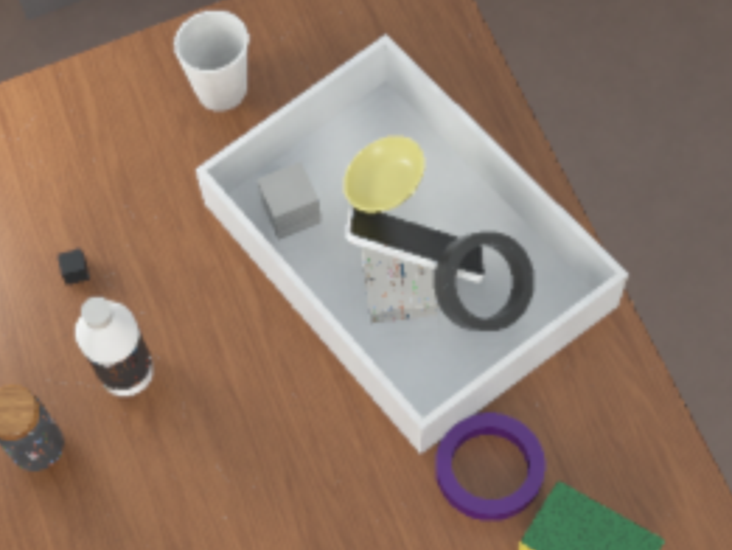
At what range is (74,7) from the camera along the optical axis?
274.8cm

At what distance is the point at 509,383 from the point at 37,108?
2.120ft

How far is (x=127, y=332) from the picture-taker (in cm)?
131.1

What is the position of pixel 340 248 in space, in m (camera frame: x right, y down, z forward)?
(-0.029, -0.029, 1.470)

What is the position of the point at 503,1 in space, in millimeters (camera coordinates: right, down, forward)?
(261, -529, 2707)

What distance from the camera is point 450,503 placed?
1.340 meters

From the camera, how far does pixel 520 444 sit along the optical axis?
4.440 ft

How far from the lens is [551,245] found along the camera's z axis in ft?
4.785

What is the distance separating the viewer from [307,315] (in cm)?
141.6

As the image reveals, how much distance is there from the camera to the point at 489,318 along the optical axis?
1390 millimetres

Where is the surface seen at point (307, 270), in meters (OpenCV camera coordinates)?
(-0.065, -0.004, 1.459)

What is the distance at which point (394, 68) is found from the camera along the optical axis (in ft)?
4.987

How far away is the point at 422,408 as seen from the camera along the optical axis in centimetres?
138.5
